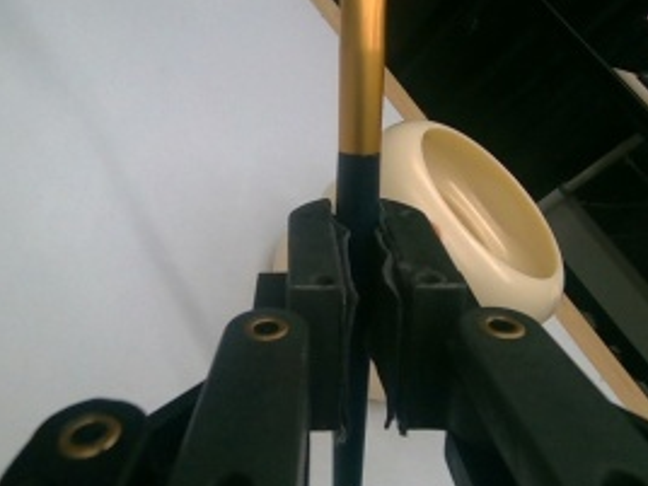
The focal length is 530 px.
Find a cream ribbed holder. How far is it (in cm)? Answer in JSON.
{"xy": [475, 211], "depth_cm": 26.4}
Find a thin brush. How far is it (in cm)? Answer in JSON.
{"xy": [359, 66], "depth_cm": 8.7}
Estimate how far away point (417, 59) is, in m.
1.579
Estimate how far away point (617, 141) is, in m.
1.721
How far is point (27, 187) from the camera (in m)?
0.209
